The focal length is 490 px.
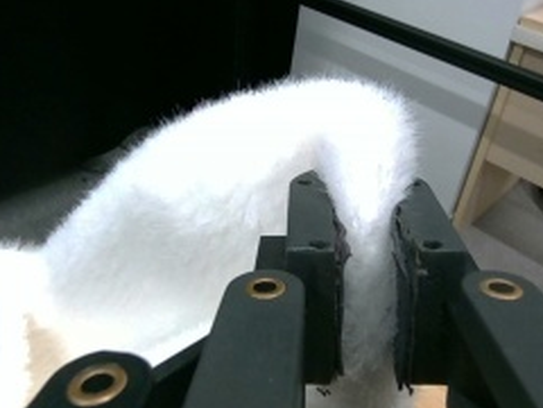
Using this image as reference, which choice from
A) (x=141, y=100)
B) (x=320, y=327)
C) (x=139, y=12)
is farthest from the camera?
(x=141, y=100)

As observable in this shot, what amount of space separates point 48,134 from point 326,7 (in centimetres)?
93.9

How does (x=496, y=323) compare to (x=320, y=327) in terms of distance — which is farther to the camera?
(x=320, y=327)

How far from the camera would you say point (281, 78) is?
63.99 inches

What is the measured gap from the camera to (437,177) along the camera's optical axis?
148.8 centimetres

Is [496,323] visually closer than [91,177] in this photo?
Yes

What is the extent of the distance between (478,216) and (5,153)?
59.72 inches

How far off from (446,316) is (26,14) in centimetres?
147.1

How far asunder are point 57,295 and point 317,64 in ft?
5.17

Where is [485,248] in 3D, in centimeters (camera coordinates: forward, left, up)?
(154.3, -69.1, -14.3)

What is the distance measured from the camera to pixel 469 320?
6.6cm

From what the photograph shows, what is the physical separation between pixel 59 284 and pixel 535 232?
5.654ft

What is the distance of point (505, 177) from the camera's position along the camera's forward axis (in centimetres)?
165.5

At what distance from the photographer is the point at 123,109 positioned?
1681 mm

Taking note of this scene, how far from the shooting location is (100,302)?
0.20m

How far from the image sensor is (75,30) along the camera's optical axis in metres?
1.40

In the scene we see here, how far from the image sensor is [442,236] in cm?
8.1

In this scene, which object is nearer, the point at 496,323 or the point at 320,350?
the point at 496,323

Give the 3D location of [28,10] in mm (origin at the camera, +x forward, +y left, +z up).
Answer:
(1290, 622, 499)

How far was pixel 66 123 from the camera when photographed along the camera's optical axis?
1575 mm

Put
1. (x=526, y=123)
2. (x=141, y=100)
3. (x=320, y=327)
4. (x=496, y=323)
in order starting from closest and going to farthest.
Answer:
(x=496, y=323)
(x=320, y=327)
(x=526, y=123)
(x=141, y=100)

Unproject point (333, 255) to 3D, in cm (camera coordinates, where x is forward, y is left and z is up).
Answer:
(7.9, -1.0, -0.8)

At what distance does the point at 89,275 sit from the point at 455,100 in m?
1.32
